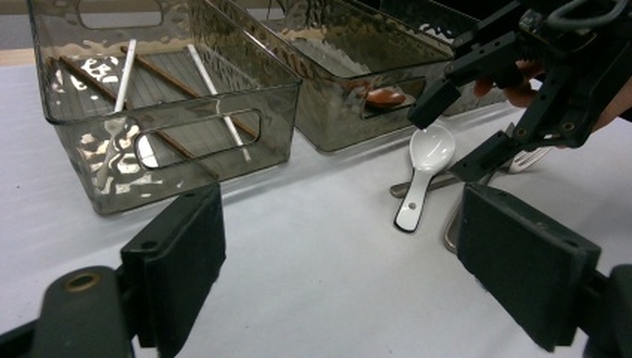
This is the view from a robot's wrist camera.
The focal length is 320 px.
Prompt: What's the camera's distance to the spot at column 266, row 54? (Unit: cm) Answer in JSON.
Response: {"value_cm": 27.5}

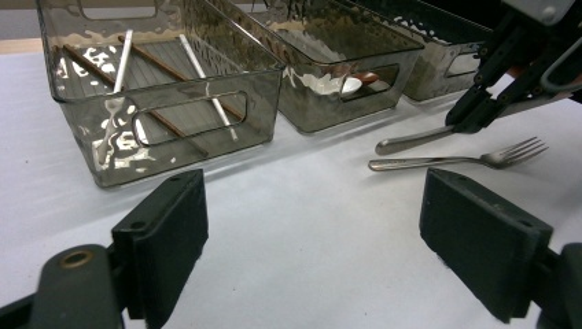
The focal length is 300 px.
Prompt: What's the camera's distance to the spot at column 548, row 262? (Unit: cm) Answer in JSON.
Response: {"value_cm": 6.4}

